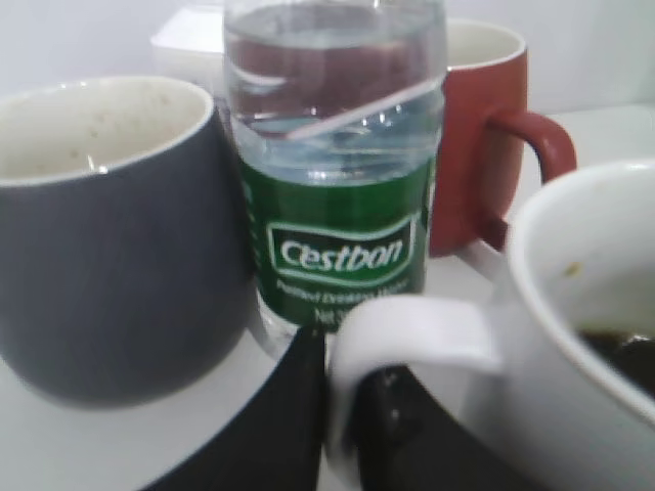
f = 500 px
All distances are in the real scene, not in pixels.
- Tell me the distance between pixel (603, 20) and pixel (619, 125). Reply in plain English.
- 2.6 inches or so.
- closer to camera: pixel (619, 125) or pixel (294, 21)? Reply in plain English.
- Pretty sure it's pixel (294, 21).
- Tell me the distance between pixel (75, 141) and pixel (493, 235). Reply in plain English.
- Somewhere around 6.6 inches.
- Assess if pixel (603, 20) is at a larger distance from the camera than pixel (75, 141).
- Yep.
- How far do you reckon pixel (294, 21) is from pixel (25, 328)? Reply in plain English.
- I'd say 4.3 inches.
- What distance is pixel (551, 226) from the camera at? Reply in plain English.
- Estimated at 4.2 inches.
